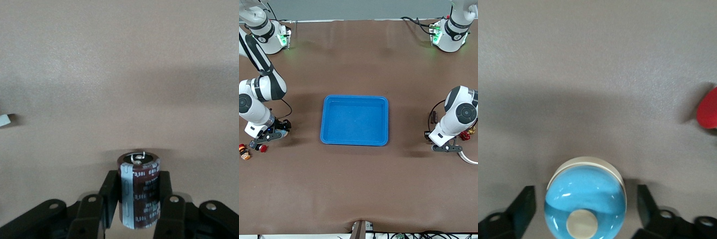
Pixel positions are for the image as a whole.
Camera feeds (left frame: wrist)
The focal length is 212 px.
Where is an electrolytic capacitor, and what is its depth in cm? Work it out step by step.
Pixel: (138, 187)
Edge pixels: (138, 151), (139, 228)
Apparent size = sqrt((139 - 138)**2 + (228 - 151)**2) = 77 px
Actual size ~ 5.4 cm
Depth = focal length * actual size / apparent size = 212 * 5.4 / 77 = 14.9 cm
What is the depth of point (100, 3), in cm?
15.7
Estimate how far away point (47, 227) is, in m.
0.101
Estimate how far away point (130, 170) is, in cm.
14.1
